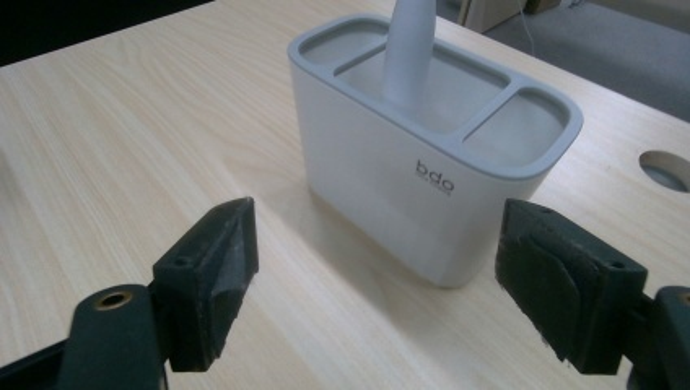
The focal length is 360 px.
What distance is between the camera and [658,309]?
61 mm

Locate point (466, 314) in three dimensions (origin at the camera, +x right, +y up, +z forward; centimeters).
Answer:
(7.5, -7.4, 21.8)

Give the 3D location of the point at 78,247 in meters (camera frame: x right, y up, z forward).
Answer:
(-0.182, -0.037, 0.241)

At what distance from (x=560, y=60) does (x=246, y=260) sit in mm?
1751

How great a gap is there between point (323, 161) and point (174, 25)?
13.42 inches

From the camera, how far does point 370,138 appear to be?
0.18m

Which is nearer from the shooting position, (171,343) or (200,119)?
(171,343)

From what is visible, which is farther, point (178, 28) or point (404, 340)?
point (178, 28)

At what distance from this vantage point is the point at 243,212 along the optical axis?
0.09 metres

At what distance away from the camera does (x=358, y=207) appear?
23.2 cm

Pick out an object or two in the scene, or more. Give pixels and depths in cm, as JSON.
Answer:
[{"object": "handle", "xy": [407, 49], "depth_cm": 16.9}, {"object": "holder", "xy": [407, 173], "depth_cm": 17.3}]

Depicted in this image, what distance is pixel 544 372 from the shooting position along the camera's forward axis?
0.652 feet

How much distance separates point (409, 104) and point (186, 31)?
13.99 inches

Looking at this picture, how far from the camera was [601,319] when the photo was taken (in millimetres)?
67

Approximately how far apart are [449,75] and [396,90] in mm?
43

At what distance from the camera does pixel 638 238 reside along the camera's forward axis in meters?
0.26

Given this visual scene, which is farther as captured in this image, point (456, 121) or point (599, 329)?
point (456, 121)

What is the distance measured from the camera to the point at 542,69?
0.40m
